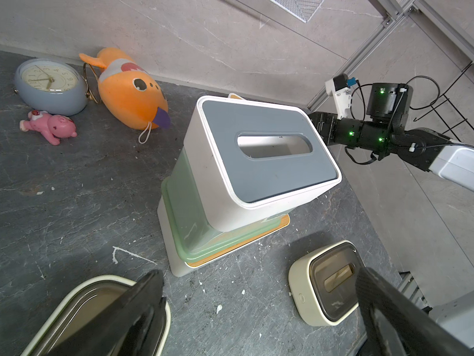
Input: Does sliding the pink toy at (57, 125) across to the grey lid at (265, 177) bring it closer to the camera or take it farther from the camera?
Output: closer
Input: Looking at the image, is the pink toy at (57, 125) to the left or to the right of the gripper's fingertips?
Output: left
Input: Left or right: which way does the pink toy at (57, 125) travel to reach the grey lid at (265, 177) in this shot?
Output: right
